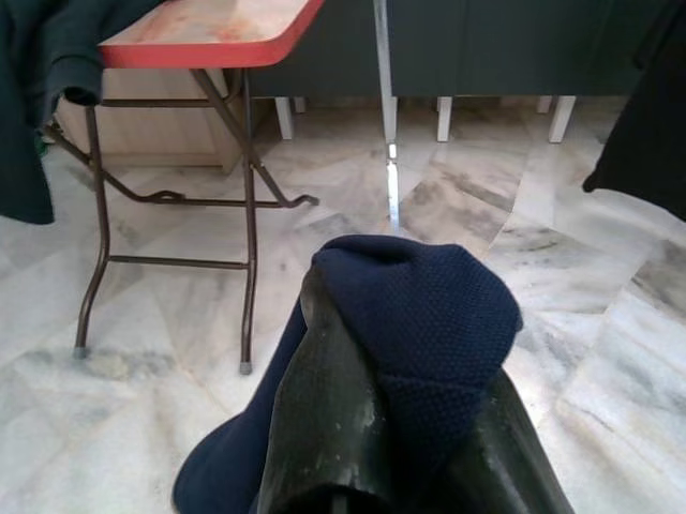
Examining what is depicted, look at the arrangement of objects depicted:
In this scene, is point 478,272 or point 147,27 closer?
point 478,272

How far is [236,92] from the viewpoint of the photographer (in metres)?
0.849

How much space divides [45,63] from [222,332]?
78.1 cm

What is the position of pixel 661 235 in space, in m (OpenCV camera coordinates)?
(0.865, -0.064, 1.187)

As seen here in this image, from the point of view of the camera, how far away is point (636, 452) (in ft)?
2.606

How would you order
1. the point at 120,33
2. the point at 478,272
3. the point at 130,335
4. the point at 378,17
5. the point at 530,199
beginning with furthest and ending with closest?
the point at 530,199, the point at 130,335, the point at 378,17, the point at 120,33, the point at 478,272

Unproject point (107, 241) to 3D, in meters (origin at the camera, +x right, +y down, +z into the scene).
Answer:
(-0.578, -0.040, 1.047)

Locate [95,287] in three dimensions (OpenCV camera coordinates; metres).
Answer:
(-0.595, 0.070, 1.027)

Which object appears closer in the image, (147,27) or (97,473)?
(147,27)

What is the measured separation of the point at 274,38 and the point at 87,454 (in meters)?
0.883

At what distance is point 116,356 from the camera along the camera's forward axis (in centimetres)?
101.4

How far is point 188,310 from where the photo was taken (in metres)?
1.101

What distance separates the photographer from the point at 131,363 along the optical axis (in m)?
0.996

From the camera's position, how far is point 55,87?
334mm

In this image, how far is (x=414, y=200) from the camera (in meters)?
1.387

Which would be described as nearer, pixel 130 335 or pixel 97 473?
pixel 97 473

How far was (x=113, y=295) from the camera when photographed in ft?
3.809

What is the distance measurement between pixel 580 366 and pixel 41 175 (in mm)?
988

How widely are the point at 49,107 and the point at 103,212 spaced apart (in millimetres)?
743

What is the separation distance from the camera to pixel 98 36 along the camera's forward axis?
1.197 feet

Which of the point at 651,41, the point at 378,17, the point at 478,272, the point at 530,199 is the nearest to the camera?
the point at 478,272

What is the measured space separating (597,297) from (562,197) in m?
0.412

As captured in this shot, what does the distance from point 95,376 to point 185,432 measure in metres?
0.279
